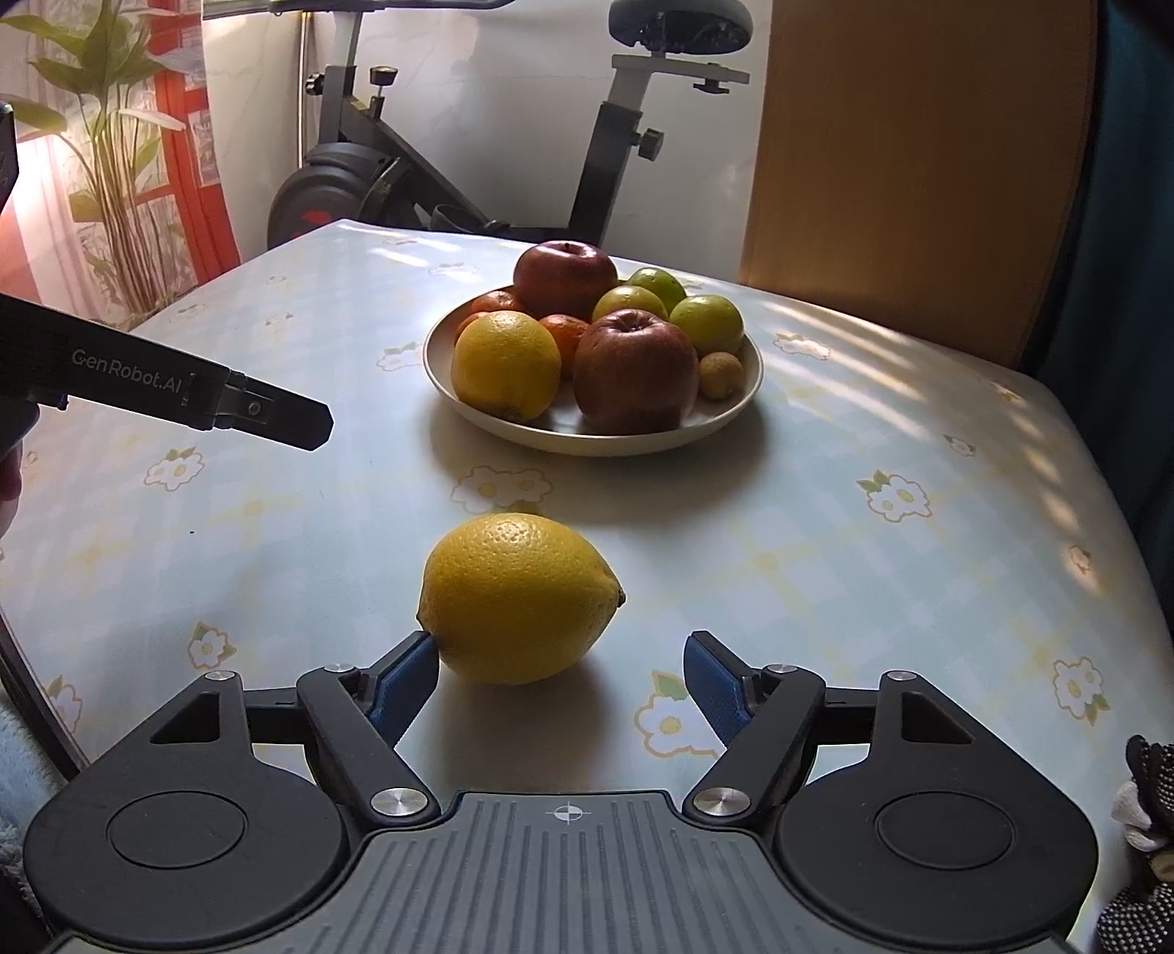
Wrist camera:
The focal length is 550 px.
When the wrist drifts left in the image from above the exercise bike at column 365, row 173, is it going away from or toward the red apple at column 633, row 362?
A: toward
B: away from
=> B: away from
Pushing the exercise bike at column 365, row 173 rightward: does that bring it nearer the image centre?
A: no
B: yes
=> B: yes
